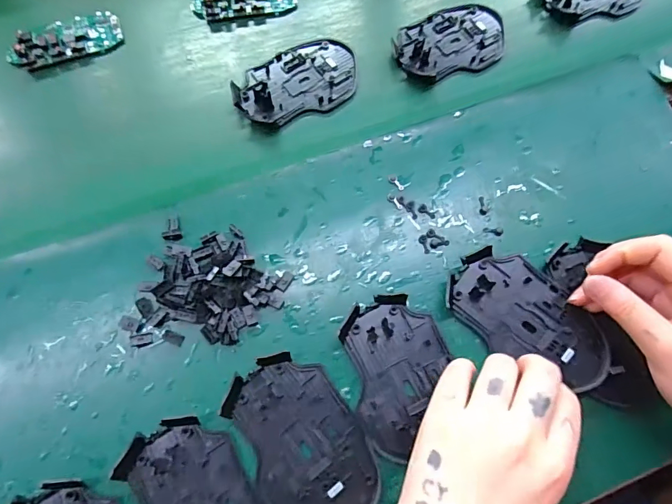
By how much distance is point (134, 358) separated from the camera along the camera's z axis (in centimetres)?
29.9

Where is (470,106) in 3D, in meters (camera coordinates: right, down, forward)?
(0.119, -0.129, 0.382)

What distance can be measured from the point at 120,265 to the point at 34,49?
22.3 cm

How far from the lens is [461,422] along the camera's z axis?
23.2 centimetres

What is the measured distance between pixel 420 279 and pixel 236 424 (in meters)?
0.16

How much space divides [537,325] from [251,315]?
0.665ft

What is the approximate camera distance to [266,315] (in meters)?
0.31

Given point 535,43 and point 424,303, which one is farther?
point 535,43

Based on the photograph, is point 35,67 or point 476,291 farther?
point 35,67

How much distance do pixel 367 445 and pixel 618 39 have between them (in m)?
0.44

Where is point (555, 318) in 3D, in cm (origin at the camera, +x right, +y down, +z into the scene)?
(15.4, 4.7, 30.4)

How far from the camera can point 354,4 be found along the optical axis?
42.2 centimetres

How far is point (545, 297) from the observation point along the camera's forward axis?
310mm

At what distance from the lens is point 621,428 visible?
1.789 ft

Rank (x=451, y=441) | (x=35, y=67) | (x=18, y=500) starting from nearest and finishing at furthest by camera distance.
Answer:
(x=451, y=441) < (x=18, y=500) < (x=35, y=67)

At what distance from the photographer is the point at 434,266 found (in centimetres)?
32.8

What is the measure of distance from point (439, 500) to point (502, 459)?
0.04m

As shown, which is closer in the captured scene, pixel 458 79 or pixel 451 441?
pixel 451 441

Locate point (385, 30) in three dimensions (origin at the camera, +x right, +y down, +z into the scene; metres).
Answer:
(0.047, -0.209, 0.408)

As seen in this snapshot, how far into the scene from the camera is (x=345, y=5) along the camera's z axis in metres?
0.42

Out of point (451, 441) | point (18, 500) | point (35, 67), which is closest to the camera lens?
point (451, 441)

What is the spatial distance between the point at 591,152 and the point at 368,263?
22.1 cm

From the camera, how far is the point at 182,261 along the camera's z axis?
31.5 centimetres
